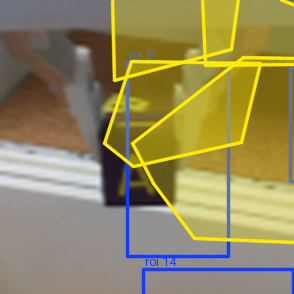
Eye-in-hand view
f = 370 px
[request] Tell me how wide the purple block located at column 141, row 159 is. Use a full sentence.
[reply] The real width of the purple block located at column 141, row 159 is roughly 4.0 cm.
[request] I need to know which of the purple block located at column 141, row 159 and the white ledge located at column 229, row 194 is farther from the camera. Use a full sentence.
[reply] Of the pair the purple block located at column 141, row 159 and the white ledge located at column 229, row 194, the one farther out is the white ledge.
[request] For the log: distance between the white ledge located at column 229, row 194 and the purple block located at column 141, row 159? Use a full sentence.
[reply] In the real scene, the white ledge located at column 229, row 194 and the purple block located at column 141, row 159 are separated by 12.9 cm, point to point.
